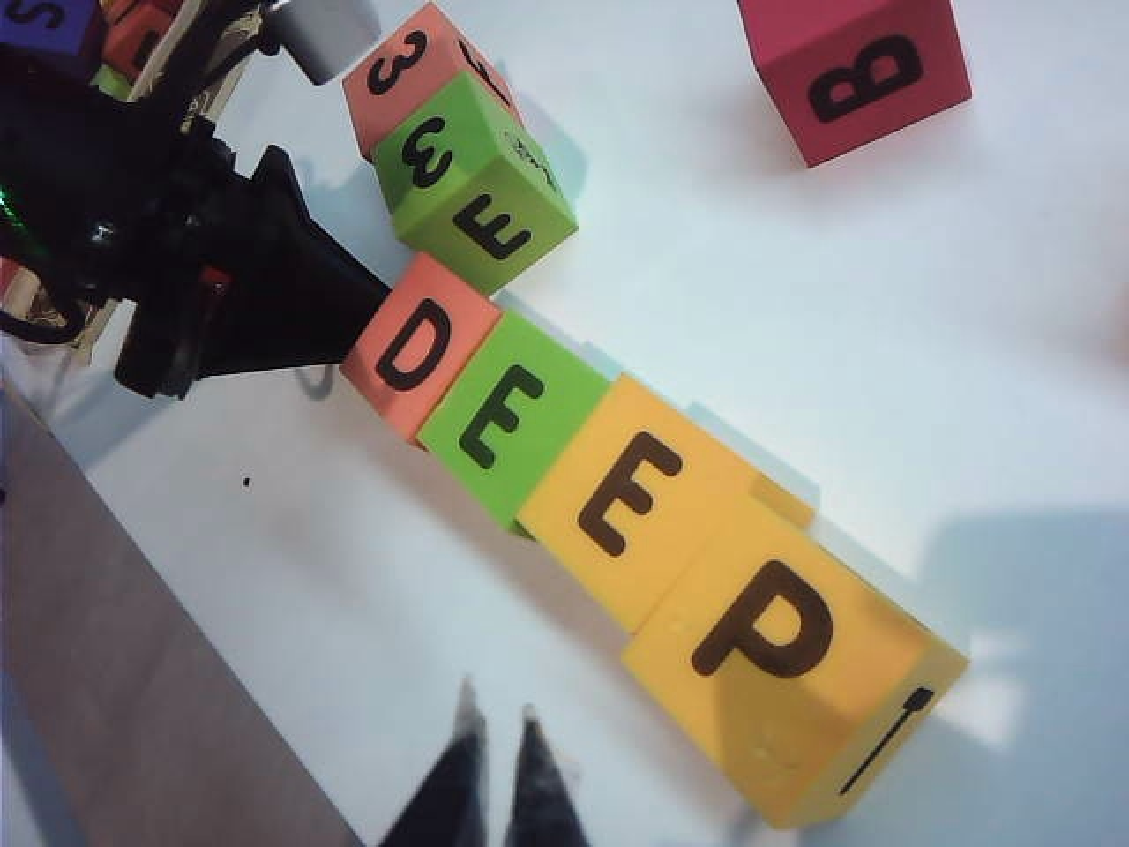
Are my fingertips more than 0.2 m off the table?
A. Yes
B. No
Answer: B. No
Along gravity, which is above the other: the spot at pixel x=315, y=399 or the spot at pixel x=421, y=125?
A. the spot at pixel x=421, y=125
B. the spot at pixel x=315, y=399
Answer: A. the spot at pixel x=421, y=125
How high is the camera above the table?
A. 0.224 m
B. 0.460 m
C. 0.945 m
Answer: A. 0.224 m
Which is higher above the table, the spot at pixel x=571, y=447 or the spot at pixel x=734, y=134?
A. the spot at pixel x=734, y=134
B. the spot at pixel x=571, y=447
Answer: B. the spot at pixel x=571, y=447
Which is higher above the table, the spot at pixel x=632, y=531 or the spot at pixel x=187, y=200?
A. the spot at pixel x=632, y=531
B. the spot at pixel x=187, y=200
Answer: B. the spot at pixel x=187, y=200
